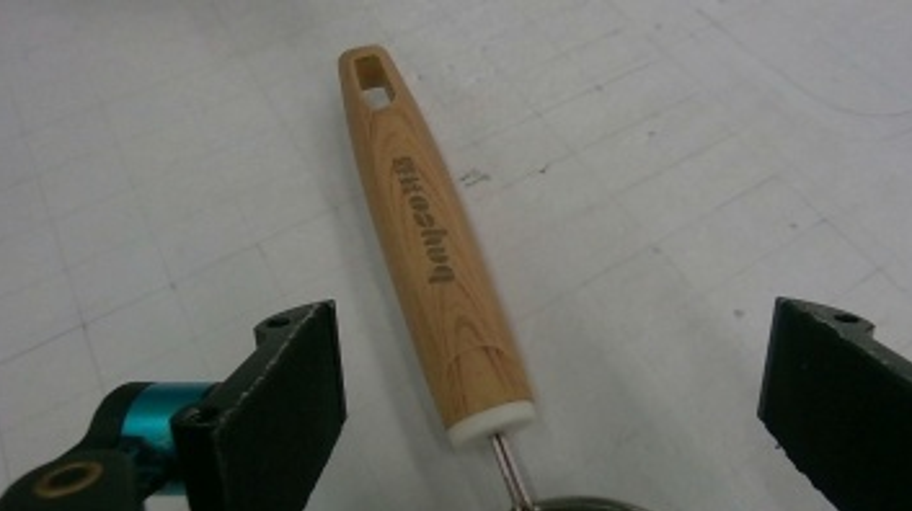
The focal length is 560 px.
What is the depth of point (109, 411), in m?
0.07
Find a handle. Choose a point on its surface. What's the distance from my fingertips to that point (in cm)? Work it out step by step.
Where the fingertips would meet: pixel (537, 341), depth ~ 11.2 cm
Handle: pixel (461, 334), depth ~ 12.4 cm
Forward = object depth - fingertip depth = 12.4 - 11.2 = 1.2 cm
Right of the fingertips ~ -1.6 cm
Down from the fingertips ~ -0.1 cm
Straight-line distance = sqrt(forward**2 + right**2 + down**2) = sqrt(1.2**2 + (-1.6)**2 + (-0.1)**2) = 2.0 cm
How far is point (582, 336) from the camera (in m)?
0.14
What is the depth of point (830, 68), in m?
0.19
